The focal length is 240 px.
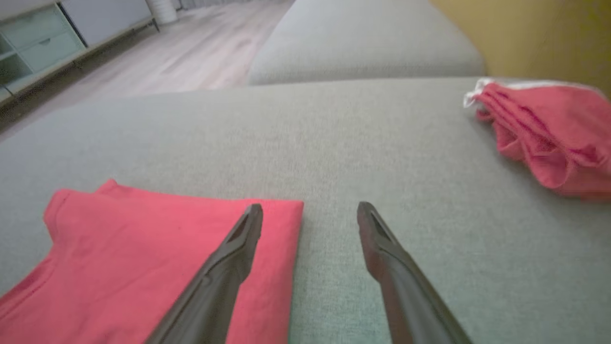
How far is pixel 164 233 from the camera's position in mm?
169

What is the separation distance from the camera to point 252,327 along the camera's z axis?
134mm

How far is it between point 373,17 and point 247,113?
0.531 meters

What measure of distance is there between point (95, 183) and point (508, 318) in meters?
0.401

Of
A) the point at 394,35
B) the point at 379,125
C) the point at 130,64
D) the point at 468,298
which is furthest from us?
the point at 130,64

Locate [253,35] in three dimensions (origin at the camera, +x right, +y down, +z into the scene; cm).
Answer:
(-43.1, -127.2, 190.4)

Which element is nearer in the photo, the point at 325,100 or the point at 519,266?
the point at 519,266

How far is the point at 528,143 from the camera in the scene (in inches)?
7.39

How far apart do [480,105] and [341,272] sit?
23.7 centimetres

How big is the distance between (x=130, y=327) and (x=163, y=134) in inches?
9.71

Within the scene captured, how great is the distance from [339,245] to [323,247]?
13mm

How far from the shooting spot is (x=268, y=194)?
8.67 inches

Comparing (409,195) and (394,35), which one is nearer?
(409,195)

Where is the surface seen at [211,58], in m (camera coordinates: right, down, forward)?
(-0.680, -0.954, 1.670)

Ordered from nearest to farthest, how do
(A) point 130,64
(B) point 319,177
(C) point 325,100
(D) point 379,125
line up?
(B) point 319,177, (D) point 379,125, (C) point 325,100, (A) point 130,64

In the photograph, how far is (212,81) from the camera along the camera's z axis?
1378 mm

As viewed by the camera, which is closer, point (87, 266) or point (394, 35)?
point (87, 266)

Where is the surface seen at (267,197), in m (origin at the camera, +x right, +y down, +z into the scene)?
(-0.036, 0.006, 0.218)

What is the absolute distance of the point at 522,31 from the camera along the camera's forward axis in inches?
16.32

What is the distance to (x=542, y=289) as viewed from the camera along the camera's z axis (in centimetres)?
15.1

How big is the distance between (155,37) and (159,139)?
113.09 inches

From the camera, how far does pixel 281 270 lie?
0.514ft

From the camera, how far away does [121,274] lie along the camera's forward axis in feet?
0.517
